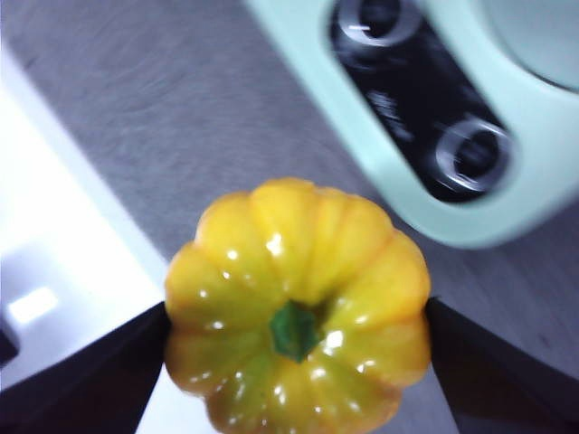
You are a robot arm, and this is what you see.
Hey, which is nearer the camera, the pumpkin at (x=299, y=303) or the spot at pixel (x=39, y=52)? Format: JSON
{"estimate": "pumpkin at (x=299, y=303)"}

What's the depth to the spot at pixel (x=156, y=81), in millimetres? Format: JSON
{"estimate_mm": 278}

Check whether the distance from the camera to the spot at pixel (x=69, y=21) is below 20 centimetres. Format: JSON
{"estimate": false}

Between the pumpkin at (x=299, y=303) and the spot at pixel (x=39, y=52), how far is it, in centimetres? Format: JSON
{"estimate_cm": 28.8}

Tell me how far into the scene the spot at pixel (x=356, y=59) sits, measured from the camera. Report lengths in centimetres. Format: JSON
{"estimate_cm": 21.0}

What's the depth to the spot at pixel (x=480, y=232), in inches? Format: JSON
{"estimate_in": 8.7}

